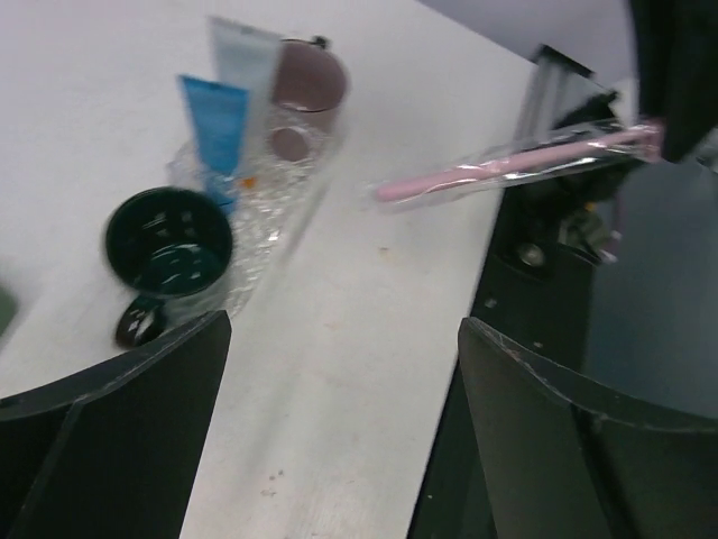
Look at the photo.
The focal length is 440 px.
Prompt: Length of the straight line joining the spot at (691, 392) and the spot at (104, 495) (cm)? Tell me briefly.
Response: Somewhere around 60.2 cm.

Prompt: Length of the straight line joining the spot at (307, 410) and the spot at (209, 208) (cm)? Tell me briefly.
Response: Somewhere around 18.4 cm.

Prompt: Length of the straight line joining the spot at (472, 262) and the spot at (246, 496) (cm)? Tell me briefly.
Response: Somewhere around 31.7 cm.

